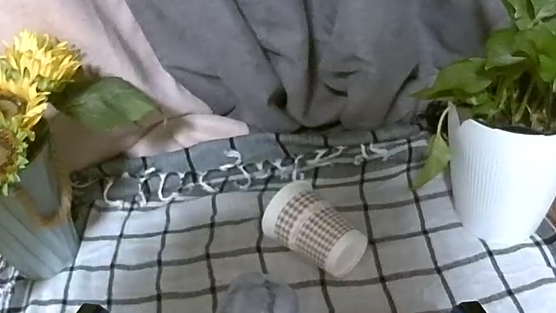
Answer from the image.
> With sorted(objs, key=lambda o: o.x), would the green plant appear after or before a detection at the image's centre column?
After.
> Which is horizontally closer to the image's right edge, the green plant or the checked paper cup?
The green plant.
